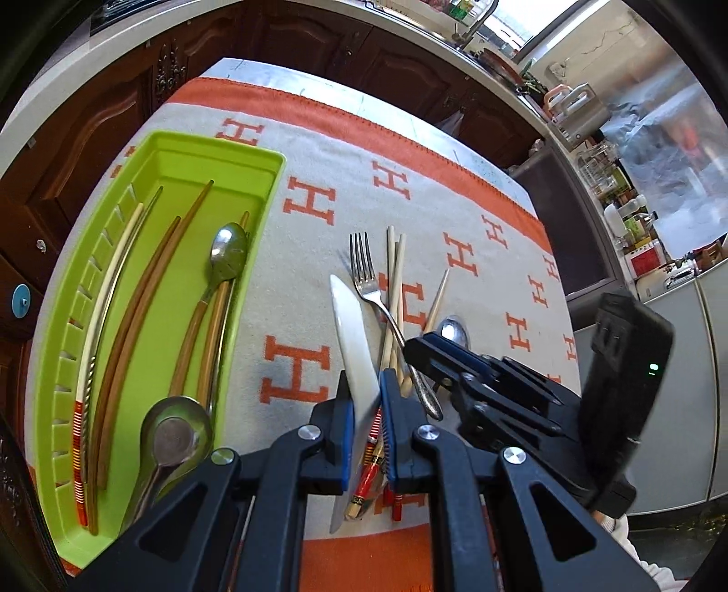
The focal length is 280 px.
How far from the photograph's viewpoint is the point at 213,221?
18.4 centimetres

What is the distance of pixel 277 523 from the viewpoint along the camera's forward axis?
0.145 feet

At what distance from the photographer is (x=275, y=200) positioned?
217 millimetres

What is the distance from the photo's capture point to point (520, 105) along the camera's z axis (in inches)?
25.83

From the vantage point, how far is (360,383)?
102 millimetres

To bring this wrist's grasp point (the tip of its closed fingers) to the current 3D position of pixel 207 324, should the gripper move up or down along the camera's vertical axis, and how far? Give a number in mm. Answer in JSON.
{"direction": "up", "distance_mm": 24}

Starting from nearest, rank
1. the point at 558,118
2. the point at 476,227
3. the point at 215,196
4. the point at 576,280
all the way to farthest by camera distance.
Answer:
the point at 215,196, the point at 476,227, the point at 576,280, the point at 558,118

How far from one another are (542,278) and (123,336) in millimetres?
526

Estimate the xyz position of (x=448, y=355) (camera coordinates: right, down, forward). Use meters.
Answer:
(0.053, 0.029, 0.166)

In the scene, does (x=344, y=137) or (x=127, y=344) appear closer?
(x=127, y=344)

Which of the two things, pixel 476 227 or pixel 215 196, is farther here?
pixel 476 227

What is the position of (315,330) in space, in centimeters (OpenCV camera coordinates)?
(-3.4, 1.5, 19.6)

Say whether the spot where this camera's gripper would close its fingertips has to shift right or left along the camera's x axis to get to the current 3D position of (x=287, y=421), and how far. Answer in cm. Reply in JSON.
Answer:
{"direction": "left", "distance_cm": 4.8}

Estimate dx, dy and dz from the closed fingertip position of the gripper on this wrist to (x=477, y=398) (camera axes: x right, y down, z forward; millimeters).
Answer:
(61, 12, 3)

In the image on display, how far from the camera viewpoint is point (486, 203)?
0.380m

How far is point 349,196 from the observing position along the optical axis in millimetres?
255

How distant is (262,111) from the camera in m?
0.246

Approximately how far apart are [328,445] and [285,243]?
169 millimetres

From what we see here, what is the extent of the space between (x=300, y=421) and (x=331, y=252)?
0.132 m

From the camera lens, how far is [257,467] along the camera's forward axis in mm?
68

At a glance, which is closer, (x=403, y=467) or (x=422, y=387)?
(x=403, y=467)

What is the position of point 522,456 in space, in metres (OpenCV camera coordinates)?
(0.046, 0.043, 0.063)

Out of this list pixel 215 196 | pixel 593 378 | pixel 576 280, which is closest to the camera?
pixel 593 378

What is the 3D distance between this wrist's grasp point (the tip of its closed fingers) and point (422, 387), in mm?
88

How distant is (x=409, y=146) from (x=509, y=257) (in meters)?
0.211

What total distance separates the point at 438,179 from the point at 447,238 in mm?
102

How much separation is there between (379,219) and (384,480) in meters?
0.228
